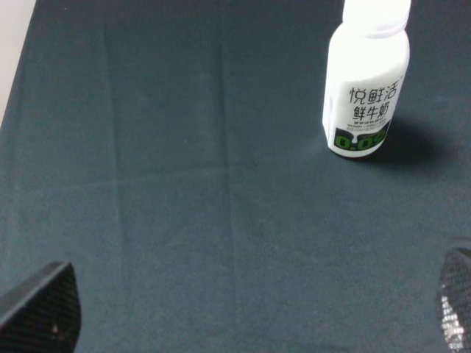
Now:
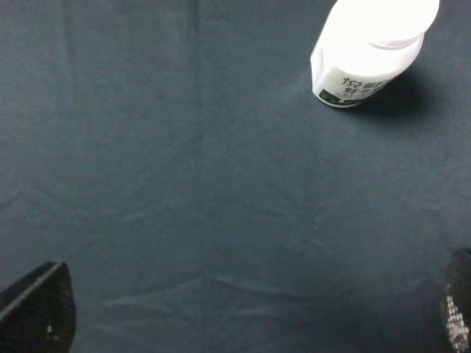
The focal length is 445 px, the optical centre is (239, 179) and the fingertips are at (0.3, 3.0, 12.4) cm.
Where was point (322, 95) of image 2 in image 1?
[337, 141]
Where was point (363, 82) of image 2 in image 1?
[367, 89]
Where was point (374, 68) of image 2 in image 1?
[372, 69]
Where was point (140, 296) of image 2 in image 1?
out of view
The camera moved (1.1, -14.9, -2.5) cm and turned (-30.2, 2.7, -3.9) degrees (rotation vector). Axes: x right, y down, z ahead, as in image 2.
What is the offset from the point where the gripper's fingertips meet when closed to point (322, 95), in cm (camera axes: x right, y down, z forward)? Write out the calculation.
Same point in image 1: (337, 141)
Lens distortion: small
With the camera's turn undone = (337, 141) rotated by (30.2, -2.7, 3.9) degrees = (345, -123)
Parallax in y = -123 - 95 = -218 px
Pixels from centre = -123 - 179 = -302 px
Depth = (focal length * move down - pixels from centre * move ahead) / parallax = (445 * (-14.9) - (-302) * (-2.5)) / (-218) = (-6630.5 - 755) / (-218) = -7385.5 / (-218) = 33.9 cm
Right of the camera = (x - centre x) * depth / focal length = (322 - 239) * 33.9 / 445 = 6.3 cm
Down from the camera = (y - centre y) * depth / focal length = (95 - 179) * 33.9 / 445 = -6.4 cm
Offset = (right, down, depth) - fingertips = (6.3, -6.4, 33.9) - (0.3, 3.0, 12.4) = (6.0, -9.4, 21.5) cm
Between the fingers? no
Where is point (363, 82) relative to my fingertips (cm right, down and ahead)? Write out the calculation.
Same point in image 1: (367, 89)
Lens distortion: small
With the camera's turn undone = (367, 89) rotated by (30.2, -2.7, 3.9) degrees = (396, -199)
Parallax in y = -199 - 82 = -281 px
Pixels from centre = -199 - 179 = -378 px
Depth = (focal length * move down - pixels from centre * move ahead) / parallax = (445 * (-14.9) - (-378) * (-2.5)) / (-281) = (-6630.5 - 945) / (-281) = -7575.5 / (-281) = 27.0 cm
Right of the camera = (x - centre x) * depth / focal length = (363 - 239) * 27.0 / 445 = 7.5 cm
Down from the camera = (y - centre y) * depth / focal length = (82 - 179) * 27.0 / 445 = -5.9 cm
Offset = (right, down, depth) - fingertips = (7.5, -5.9, 27.0) - (0.3, 3.0, 12.4) = (7.2, -8.9, 14.6) cm
Between the fingers? no
